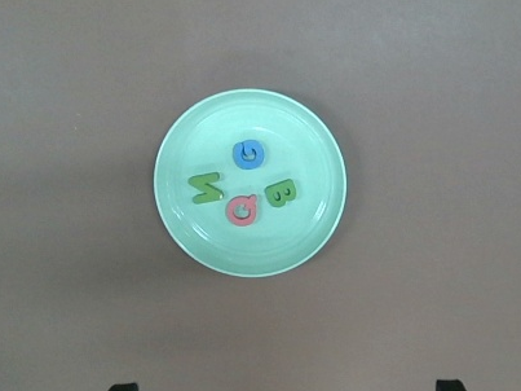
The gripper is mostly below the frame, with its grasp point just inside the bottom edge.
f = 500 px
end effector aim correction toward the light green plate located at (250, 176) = Left 6.2 cm, up 4.9 cm
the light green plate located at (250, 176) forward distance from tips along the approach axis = 38.5 cm
